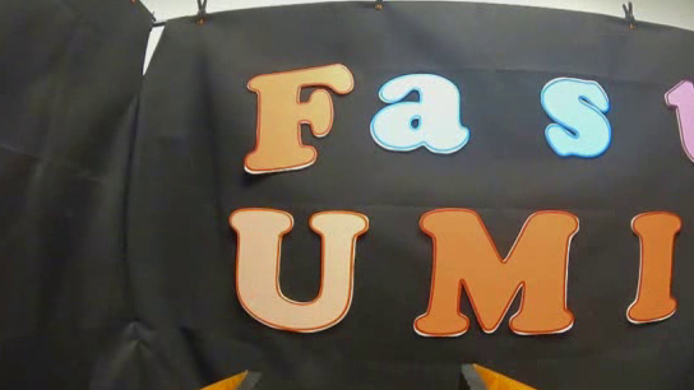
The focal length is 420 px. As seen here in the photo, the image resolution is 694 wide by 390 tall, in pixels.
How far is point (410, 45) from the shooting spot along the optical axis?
0.912 metres

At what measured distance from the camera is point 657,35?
78.3 centimetres

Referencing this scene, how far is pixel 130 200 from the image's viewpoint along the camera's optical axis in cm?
89.0

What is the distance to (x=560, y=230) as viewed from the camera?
29.61 inches

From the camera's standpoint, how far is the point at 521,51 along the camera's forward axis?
85.4 centimetres

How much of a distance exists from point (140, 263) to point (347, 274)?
0.482 m

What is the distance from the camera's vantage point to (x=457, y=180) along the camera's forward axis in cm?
81.9

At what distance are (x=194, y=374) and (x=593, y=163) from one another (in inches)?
41.81

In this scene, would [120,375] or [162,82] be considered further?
[162,82]

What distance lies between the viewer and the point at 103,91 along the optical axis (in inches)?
31.79

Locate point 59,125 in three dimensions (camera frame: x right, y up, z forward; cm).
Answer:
(-56.9, 15.3, 65.1)

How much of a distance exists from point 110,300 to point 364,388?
589 millimetres

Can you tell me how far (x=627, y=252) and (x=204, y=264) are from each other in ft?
3.101

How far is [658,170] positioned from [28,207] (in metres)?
1.273

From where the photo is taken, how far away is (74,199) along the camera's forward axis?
69.1cm

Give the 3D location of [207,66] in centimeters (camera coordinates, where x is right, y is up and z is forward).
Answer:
(-36.7, 37.9, 97.7)

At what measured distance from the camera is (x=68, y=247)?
2.149 ft

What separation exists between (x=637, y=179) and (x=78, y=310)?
1.203 meters

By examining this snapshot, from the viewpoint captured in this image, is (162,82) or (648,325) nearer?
(648,325)

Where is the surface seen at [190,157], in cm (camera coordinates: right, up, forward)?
(-37.8, 10.2, 93.2)
